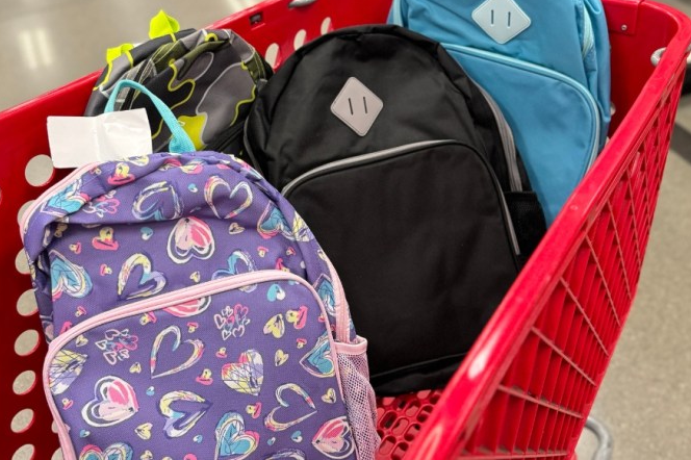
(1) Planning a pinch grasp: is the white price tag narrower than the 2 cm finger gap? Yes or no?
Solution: no
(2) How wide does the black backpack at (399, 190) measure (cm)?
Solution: Roughly 25 cm.
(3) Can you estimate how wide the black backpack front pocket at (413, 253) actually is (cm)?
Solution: The black backpack front pocket at (413, 253): about 27 cm.
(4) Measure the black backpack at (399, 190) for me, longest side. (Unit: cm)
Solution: Best guess, 40 cm.
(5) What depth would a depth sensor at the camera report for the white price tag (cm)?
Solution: 124 cm.
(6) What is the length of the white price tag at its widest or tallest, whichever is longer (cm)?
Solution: Estimated 11 cm.
